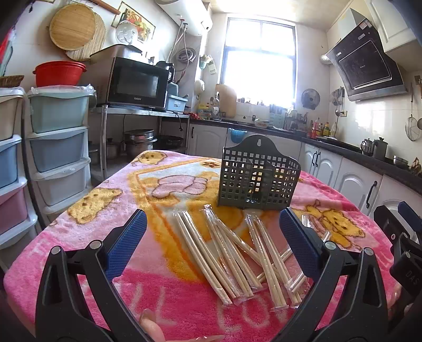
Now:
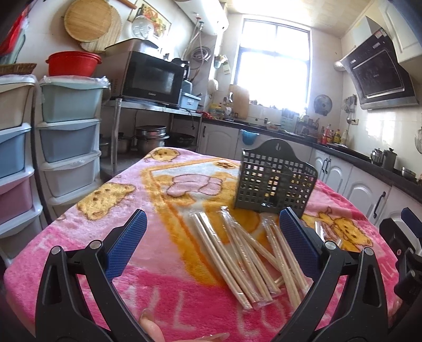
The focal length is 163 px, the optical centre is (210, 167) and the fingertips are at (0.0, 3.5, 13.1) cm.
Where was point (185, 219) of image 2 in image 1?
[168, 219]
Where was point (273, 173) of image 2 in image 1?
[255, 169]
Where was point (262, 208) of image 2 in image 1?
[246, 205]
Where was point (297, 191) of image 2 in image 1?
[281, 186]
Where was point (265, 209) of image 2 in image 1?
[249, 205]
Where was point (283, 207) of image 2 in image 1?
[267, 202]
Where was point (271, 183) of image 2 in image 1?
[255, 179]
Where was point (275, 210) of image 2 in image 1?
[259, 206]
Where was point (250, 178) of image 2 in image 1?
[232, 176]
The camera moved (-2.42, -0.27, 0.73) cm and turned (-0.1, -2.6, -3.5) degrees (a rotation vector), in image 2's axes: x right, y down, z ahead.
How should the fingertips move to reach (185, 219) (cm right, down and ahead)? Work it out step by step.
In image 1: (168, 219)
Lens distortion: too large to triangulate
Estimated depth ≈ 27.5 cm
Right of the camera ≈ -4.5 cm
Down from the camera ≈ 9.2 cm
From the fingertips = (right, down, depth) - fingertips = (-4.5, 9.2, 27.5) - (0.0, 3.5, 13.1) = (-4.5, 5.7, 14.4) cm
Would the fingertips close on that exact spot? no
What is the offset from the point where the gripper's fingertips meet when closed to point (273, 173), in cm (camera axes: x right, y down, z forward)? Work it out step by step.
In image 1: (255, 169)
Lens distortion: too large to triangulate
Estimated depth ≈ 31.2 cm
Right of the camera ≈ 12.7 cm
Down from the camera ≈ 1.1 cm
From the fingertips = (right, down, depth) - fingertips = (12.7, 1.1, 31.2) - (0.0, 3.5, 13.1) = (12.7, -2.4, 18.1) cm
Would the fingertips close on that exact spot? no
